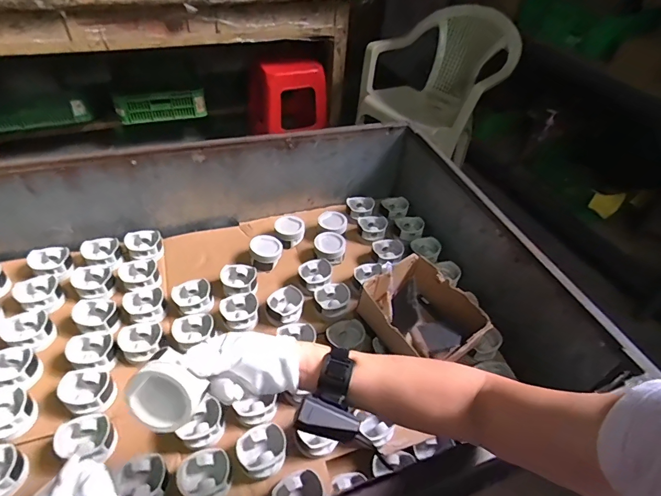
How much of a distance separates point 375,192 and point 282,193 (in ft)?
0.862

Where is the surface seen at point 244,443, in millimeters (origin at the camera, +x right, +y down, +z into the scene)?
(-141, 320, 650)

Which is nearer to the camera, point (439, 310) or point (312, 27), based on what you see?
point (439, 310)

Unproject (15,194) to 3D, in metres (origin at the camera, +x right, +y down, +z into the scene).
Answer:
(-0.644, -0.109, 0.814)

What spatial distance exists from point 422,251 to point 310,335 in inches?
14.20

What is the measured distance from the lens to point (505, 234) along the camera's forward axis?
0.775 m

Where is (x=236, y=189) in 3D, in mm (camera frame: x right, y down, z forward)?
(-237, -147, 996)

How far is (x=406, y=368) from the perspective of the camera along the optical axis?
0.454 metres

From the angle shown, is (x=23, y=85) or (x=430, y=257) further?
(x=23, y=85)

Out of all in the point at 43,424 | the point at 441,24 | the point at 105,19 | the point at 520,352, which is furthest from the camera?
the point at 441,24

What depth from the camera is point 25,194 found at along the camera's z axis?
82.0 centimetres

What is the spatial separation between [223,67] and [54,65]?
75.1 centimetres

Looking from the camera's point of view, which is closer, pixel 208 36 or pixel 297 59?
pixel 208 36

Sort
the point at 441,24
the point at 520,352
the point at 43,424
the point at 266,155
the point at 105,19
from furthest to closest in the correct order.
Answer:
the point at 441,24 > the point at 105,19 > the point at 266,155 > the point at 520,352 > the point at 43,424

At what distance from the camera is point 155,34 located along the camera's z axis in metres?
1.423

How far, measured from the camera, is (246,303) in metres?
0.828

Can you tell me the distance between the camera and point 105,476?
1.200 feet

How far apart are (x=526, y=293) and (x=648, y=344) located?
3.398ft

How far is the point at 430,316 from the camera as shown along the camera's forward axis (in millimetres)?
811

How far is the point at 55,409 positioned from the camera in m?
0.692

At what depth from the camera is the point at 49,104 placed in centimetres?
183.3

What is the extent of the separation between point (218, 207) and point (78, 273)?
1.121ft

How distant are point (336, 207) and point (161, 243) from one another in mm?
459
